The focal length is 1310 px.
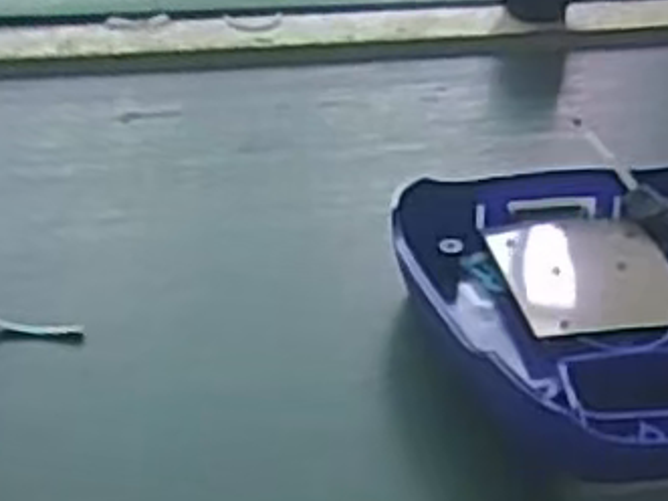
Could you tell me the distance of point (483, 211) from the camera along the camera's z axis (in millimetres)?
601

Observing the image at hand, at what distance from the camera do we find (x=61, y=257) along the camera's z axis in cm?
59.0

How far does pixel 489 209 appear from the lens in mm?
602

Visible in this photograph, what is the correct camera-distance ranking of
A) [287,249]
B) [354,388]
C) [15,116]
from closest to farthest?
1. [354,388]
2. [287,249]
3. [15,116]

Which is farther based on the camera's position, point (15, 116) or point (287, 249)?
point (15, 116)

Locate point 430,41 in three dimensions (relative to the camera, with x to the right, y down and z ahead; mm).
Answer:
(58, -124, 778)

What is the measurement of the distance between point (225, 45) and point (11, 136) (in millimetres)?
145

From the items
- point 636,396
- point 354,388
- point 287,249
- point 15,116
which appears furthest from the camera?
point 15,116

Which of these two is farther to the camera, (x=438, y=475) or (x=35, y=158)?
(x=35, y=158)

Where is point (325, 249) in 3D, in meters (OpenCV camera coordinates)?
(-0.004, 0.000, 0.611)

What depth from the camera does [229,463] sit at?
21.12 inches

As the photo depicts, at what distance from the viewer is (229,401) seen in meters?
0.549

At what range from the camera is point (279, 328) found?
573 mm

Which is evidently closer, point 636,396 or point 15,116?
point 636,396

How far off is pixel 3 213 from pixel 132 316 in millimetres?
93

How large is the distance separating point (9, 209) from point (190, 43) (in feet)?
0.598

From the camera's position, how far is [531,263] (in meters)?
0.569

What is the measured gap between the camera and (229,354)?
561 millimetres

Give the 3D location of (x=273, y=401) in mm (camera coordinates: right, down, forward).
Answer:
(-25, 63, 551)

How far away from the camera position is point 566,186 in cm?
60.9

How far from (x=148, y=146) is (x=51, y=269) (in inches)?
4.47

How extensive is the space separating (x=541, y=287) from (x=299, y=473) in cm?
12.8

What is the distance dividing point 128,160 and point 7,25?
153 mm
